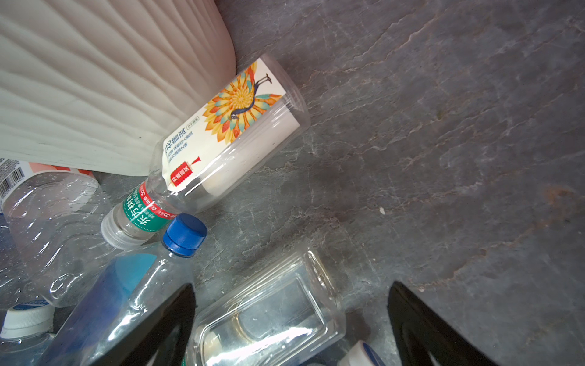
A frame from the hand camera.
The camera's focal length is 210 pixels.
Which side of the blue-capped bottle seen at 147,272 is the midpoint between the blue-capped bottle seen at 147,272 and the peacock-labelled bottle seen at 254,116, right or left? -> right
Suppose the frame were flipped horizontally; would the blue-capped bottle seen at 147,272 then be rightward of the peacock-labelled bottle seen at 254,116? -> yes
